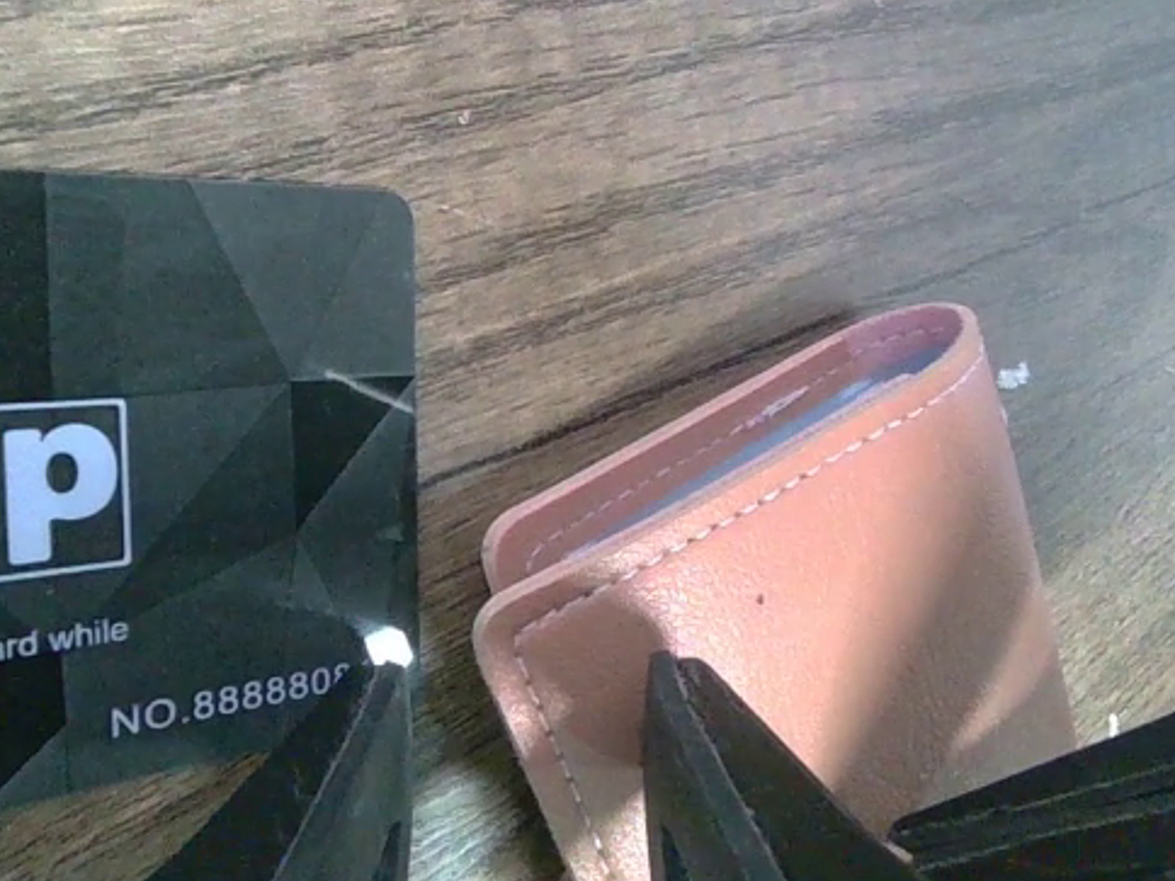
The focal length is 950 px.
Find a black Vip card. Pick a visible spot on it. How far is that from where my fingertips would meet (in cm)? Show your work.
Where the fingertips would meet: at (528, 719), depth ≈ 9.5 cm
Black Vip card: at (78, 430), depth ≈ 8.2 cm
Forward = object depth - fingertip depth = 8.2 - 9.5 = -1.3 cm
Right of the fingertips ≈ -3.9 cm
Down from the fingertips ≈ -3.0 cm
Straight-line distance = √(forward² + right² + down²) = √((-1.3)² + (-3.9)² + (-3.0)²) = 5.1 cm
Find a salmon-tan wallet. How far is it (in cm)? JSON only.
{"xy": [816, 535], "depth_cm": 10.3}
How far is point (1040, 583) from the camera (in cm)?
12.7
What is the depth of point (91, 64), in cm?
8.1
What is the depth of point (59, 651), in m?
0.082
